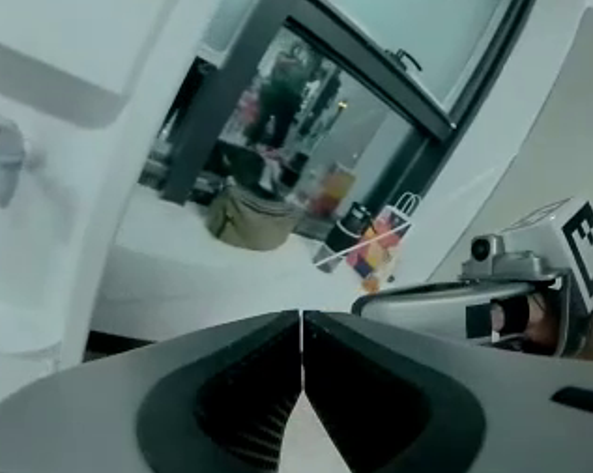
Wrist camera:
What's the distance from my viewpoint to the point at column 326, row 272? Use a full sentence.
Seen from the camera, the point at column 326, row 272 lies at a depth of 98.3cm.
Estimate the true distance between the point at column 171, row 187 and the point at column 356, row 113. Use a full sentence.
Between the point at column 171, row 187 and the point at column 356, row 113, the distance is 77.6cm.
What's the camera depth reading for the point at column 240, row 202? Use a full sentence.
The point at column 240, row 202 is at a depth of 71.8cm.
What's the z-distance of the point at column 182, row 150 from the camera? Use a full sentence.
Looking through the camera, the point at column 182, row 150 is about 70.5cm away.
